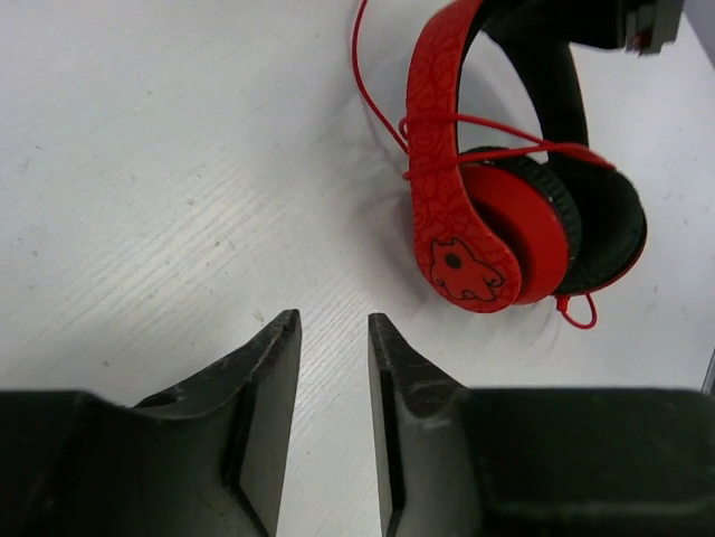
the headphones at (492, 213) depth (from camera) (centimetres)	21.0
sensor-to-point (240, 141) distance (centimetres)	22.8
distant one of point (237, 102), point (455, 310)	point (455, 310)
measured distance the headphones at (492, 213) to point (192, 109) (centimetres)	15.6
